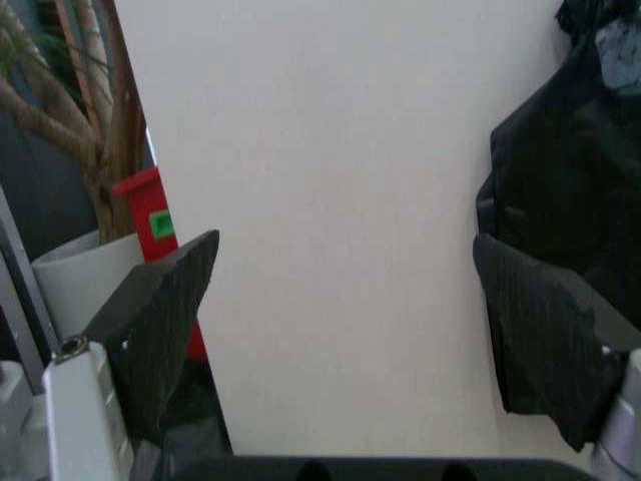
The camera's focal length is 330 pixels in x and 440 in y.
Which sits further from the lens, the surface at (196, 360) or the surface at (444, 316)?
The surface at (196, 360).
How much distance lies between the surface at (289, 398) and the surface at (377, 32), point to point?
44.2 cm.
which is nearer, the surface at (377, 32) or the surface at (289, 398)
The surface at (377, 32).
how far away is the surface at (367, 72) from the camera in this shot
43.3 cm.
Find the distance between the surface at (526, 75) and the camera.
41.3 cm.
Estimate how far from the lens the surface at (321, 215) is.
48.0 cm.
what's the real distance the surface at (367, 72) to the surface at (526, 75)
20.3 cm.
